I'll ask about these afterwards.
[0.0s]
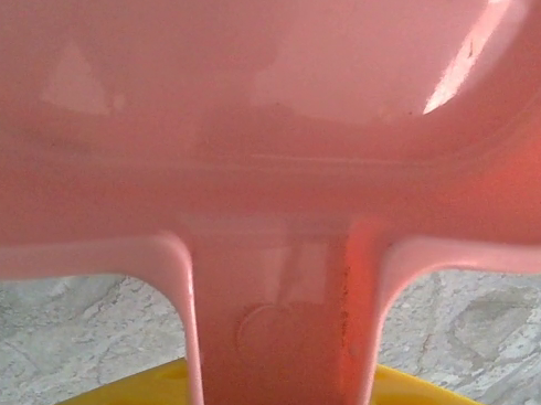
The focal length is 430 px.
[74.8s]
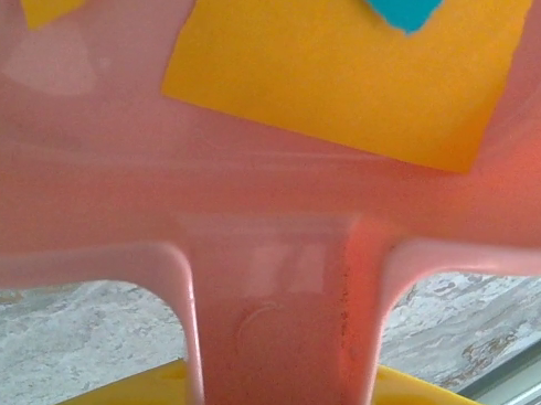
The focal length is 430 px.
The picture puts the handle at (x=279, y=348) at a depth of 2.3 inches.
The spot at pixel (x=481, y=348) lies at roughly 6.8 inches from the camera.
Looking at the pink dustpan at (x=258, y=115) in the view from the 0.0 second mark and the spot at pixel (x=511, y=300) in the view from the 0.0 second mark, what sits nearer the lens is the pink dustpan at (x=258, y=115) in the view from the 0.0 second mark.
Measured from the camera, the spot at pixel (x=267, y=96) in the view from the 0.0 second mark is 3.3 inches away.
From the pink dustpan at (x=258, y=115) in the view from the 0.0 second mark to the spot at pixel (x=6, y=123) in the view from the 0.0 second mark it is 1.8 inches.
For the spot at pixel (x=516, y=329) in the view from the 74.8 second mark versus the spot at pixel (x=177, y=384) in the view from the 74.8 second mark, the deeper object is the spot at pixel (x=516, y=329) in the view from the 74.8 second mark.
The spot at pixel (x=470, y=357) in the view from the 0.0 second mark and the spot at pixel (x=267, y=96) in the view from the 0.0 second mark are 5.1 inches apart.
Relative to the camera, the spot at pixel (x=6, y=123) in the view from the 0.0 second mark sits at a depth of 3.1 inches.
